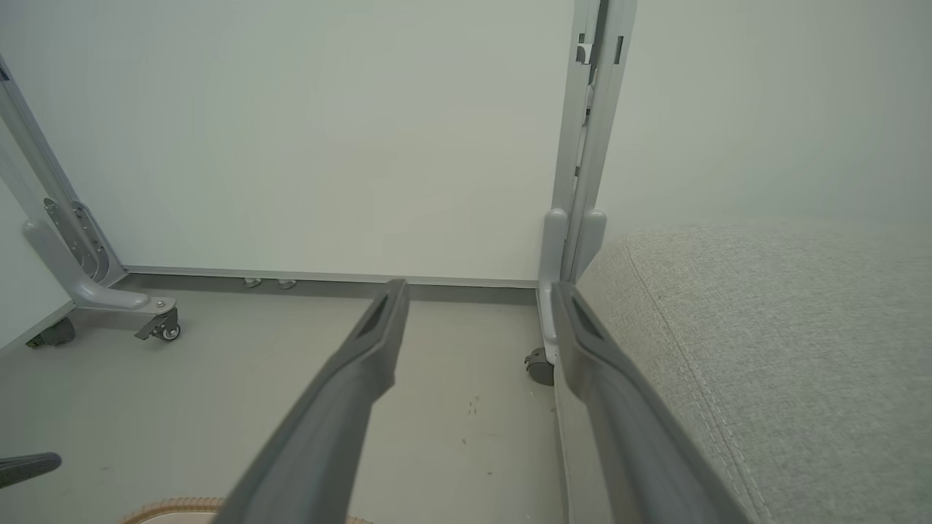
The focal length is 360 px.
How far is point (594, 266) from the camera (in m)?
0.39
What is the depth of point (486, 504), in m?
0.45
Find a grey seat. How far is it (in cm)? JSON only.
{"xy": [765, 317], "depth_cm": 22.7}
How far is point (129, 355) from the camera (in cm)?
66.7
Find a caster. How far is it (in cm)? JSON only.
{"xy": [539, 366], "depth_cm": 58.4}
